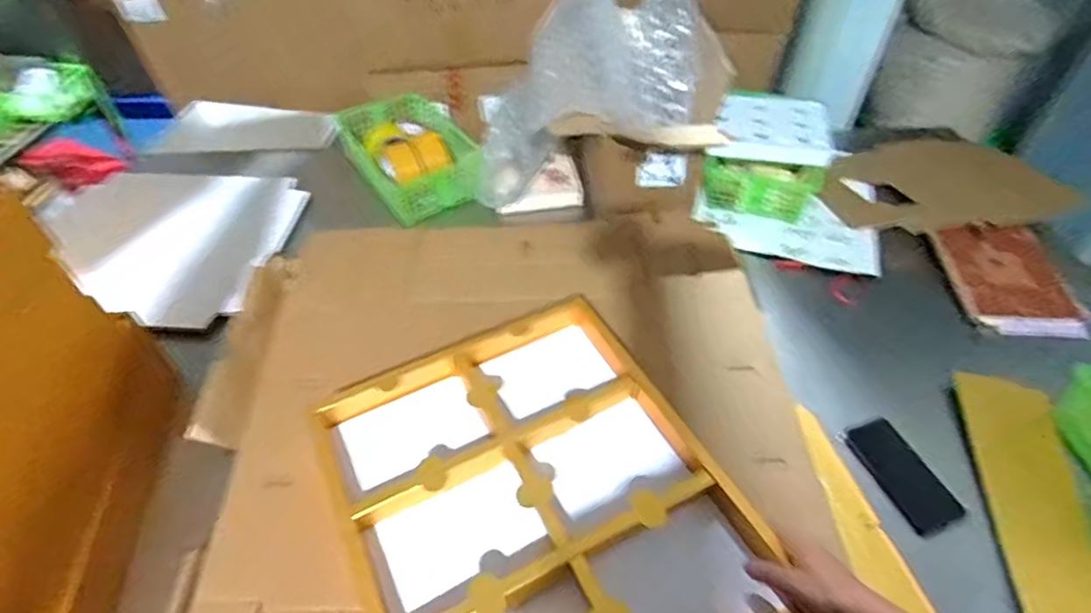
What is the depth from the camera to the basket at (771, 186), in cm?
120.9
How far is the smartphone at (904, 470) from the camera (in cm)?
81.4
